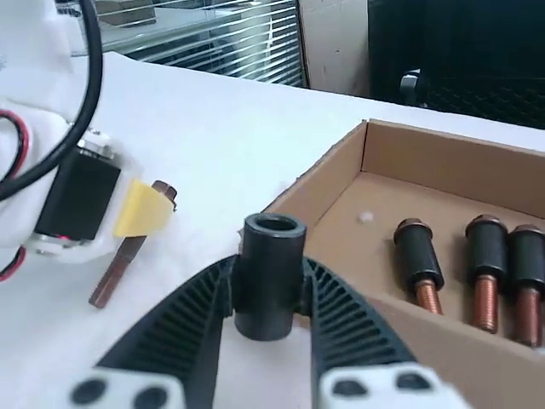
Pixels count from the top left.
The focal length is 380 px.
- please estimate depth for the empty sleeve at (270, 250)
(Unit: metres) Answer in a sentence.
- Along the camera's viewing axis, the empty sleeve at (270, 250) is 0.11 m out.
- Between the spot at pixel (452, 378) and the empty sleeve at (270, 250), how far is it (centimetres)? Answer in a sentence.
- In the real scene, the empty sleeve at (270, 250) and the spot at pixel (452, 378) are separated by 9 cm, point to point.
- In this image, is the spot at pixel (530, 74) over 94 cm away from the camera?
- No
